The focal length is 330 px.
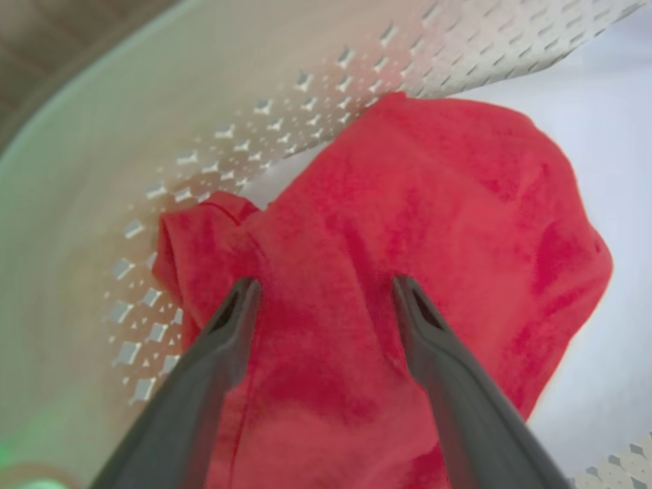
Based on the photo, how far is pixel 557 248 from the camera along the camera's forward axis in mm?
142

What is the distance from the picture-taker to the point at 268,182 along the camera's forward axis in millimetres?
141

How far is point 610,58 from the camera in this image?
0.15 m

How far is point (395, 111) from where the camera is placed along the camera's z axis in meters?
0.14

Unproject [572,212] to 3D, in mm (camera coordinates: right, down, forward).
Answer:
(105, -14, 141)

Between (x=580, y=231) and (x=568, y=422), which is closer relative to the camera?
(x=580, y=231)

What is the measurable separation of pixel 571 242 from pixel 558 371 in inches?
2.64

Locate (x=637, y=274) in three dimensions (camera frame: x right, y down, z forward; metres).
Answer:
(0.153, 0.014, 0.160)

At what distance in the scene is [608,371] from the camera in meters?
0.16

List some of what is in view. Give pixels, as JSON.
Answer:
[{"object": "jersey", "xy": [427, 204]}]

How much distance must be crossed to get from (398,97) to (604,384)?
174mm

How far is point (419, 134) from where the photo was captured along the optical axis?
13.5 centimetres

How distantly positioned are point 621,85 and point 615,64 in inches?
0.40

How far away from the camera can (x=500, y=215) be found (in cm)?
13.7

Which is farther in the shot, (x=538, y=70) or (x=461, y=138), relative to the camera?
(x=538, y=70)

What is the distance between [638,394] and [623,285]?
2.31 inches

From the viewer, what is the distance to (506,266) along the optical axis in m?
0.14

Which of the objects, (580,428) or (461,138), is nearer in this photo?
(461,138)
